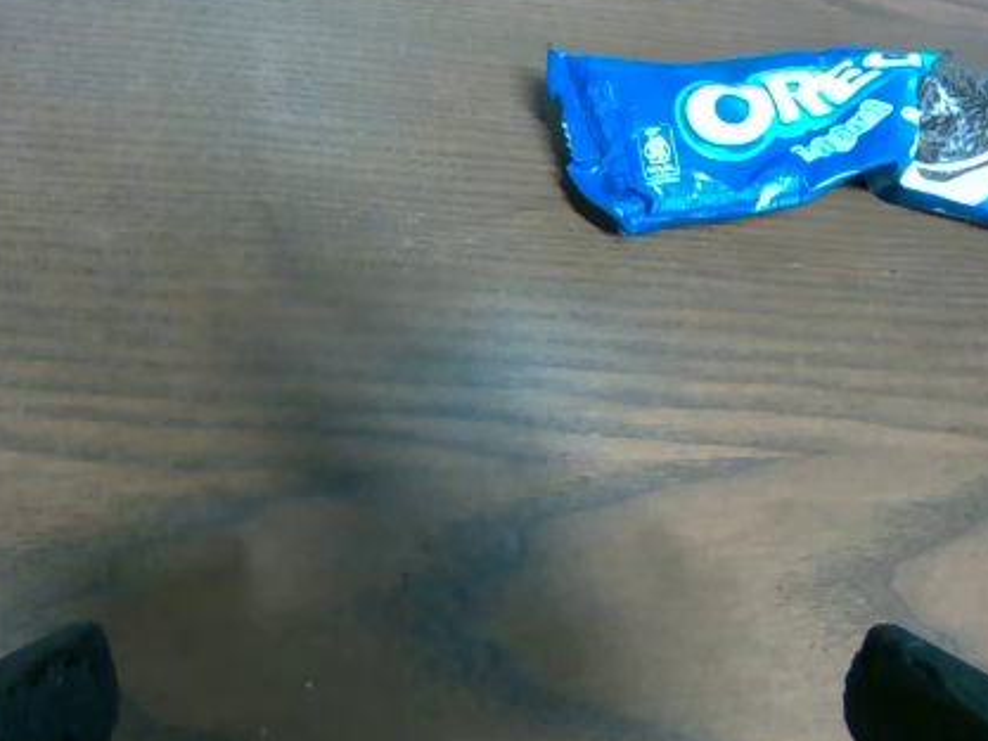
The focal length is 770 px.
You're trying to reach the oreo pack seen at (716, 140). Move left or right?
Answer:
Right.
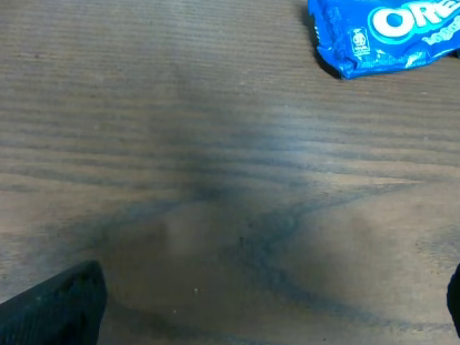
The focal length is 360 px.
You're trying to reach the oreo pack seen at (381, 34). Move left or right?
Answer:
Right.
